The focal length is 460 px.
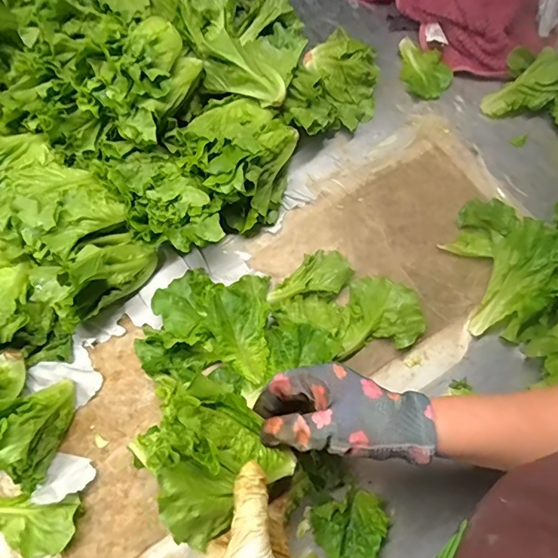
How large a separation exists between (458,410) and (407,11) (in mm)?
519

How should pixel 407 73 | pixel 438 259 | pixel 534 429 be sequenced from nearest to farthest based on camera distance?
pixel 534 429
pixel 438 259
pixel 407 73

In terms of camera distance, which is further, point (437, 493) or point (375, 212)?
point (375, 212)

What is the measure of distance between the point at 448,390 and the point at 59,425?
365 millimetres

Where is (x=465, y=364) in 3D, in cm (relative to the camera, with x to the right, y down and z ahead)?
(18.6, 8.5, 45.4)

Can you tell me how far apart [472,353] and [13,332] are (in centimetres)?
43.8

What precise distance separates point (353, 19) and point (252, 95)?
23.2 cm

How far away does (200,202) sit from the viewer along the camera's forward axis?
1.444 feet

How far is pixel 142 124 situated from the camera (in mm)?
455

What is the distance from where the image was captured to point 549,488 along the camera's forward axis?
0.255 meters

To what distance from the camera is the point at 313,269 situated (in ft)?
1.545

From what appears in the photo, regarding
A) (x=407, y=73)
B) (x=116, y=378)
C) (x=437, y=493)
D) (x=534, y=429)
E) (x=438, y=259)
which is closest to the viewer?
(x=534, y=429)

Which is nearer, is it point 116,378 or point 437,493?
point 437,493

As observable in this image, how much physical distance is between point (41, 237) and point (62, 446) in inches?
7.68

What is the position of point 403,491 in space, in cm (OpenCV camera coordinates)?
(11.3, 19.2, 41.3)

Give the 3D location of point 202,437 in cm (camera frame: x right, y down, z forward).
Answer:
(-4.9, 10.3, 29.5)

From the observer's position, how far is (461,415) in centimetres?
32.0

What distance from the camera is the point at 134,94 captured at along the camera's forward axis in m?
0.440

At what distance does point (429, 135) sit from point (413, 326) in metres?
0.247

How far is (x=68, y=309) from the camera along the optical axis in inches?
16.38

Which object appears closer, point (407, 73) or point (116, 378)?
point (116, 378)

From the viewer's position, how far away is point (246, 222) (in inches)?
19.01

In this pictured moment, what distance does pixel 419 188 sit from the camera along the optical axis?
52.1 centimetres
